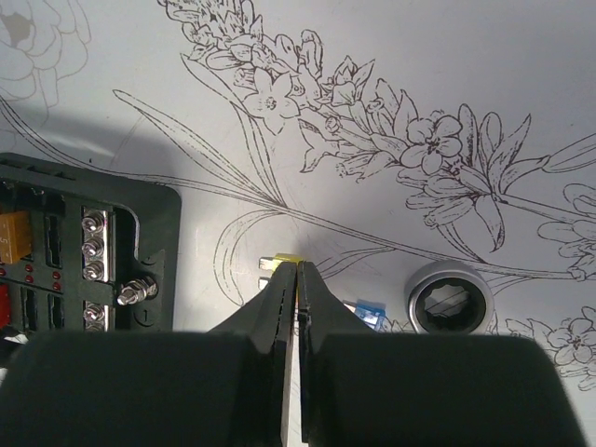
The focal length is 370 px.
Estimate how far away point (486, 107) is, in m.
0.127
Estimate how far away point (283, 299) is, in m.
0.100
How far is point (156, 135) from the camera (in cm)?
14.8
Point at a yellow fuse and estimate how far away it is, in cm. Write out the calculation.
Pixel: (15, 227)
Endpoints: (15, 212), (15, 263)
Apparent span = 263 - 212 = 51 px
True span ≈ 2.0 cm
Distance from the camera = focal length × true span / apparent span = 370 × 2.0 / 51 = 14.5 cm
